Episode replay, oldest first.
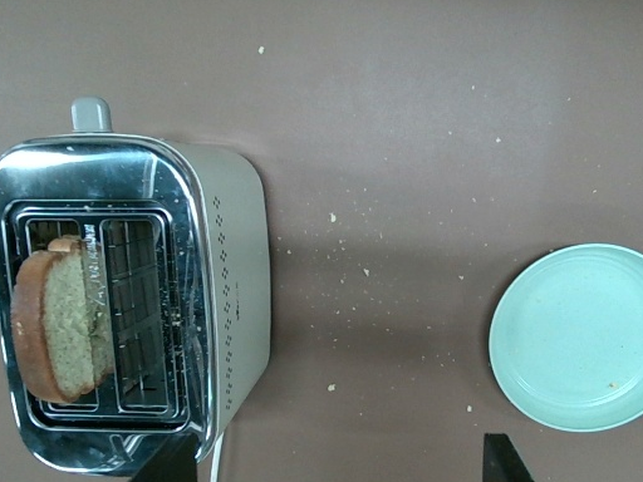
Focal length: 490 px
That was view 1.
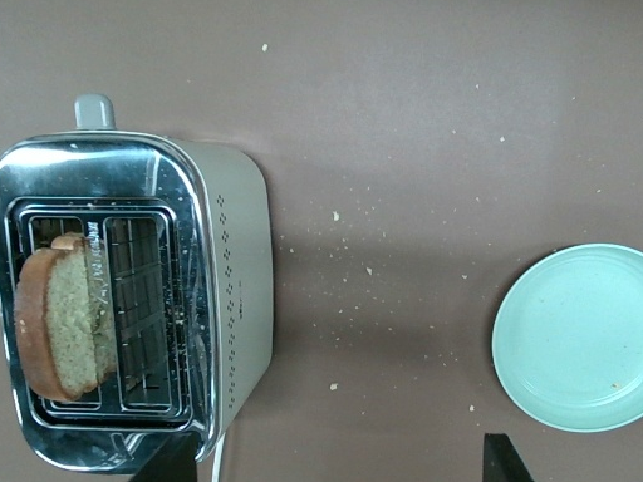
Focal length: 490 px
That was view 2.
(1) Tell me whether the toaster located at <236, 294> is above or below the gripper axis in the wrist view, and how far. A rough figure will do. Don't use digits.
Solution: Up seventeen millimetres
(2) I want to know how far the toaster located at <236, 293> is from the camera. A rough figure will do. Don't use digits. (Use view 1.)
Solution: Three hundred eighty-nine millimetres
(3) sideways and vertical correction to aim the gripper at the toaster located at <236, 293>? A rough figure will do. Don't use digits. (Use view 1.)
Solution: Left ninety-eight millimetres and up sixteen millimetres
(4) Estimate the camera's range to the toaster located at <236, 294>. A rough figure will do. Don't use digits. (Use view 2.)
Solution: Three hundred eighty millimetres
